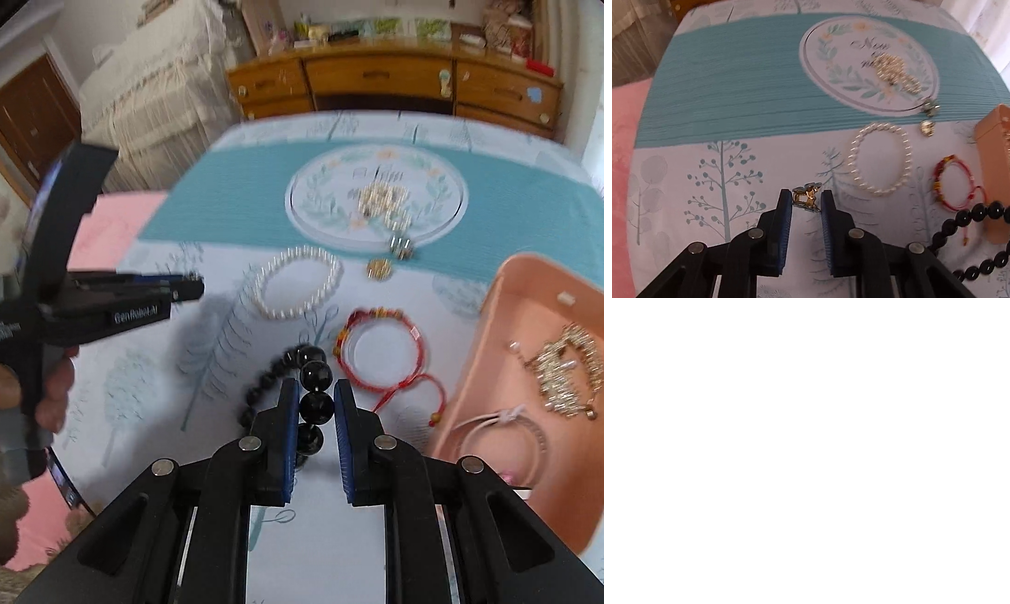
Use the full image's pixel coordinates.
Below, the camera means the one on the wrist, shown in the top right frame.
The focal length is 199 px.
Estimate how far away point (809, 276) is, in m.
0.140
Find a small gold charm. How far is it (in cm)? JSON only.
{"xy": [807, 197], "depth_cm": 16.9}
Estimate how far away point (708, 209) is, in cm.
16.1
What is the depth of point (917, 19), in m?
0.311
